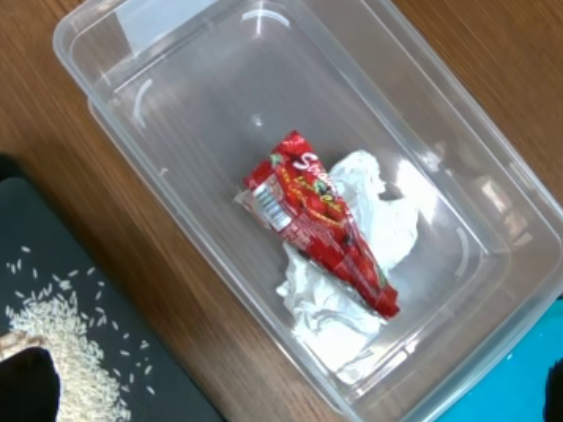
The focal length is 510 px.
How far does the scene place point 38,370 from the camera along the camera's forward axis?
9.2 centimetres

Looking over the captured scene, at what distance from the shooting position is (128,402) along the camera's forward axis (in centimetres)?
37.1

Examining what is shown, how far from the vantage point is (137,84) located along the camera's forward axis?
0.399 metres

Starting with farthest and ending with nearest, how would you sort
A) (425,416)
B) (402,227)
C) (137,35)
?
(402,227) → (137,35) → (425,416)

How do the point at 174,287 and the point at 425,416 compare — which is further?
the point at 174,287

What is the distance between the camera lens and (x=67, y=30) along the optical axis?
0.298 metres

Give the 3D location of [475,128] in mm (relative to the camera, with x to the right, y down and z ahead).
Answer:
(128, -55, 330)

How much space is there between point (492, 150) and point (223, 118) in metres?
0.203

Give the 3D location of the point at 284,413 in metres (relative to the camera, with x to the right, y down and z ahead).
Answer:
(0.003, 0.150, 0.384)

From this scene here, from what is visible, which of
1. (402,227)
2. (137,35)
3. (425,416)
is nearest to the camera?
(425,416)

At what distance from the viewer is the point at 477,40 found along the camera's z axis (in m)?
0.444

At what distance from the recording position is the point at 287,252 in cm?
36.7

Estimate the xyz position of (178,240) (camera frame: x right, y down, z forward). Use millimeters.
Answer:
(-77, 22, 393)

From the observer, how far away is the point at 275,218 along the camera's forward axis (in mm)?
343

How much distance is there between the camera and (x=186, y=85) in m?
0.405

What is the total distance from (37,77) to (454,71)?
1.123 feet

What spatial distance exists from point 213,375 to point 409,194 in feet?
0.678

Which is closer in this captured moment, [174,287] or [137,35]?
[137,35]

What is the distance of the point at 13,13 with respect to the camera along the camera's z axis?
0.404 m

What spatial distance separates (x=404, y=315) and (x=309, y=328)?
8.6 centimetres

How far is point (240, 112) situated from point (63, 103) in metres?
0.135

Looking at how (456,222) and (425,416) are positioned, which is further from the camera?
(456,222)

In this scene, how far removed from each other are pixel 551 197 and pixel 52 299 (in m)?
0.347
